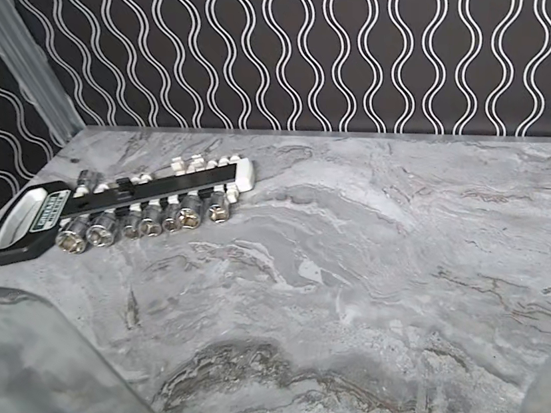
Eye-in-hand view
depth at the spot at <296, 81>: 0.644 m.
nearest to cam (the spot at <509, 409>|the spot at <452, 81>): The spot at <509, 409>.
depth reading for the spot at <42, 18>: 0.741 m.
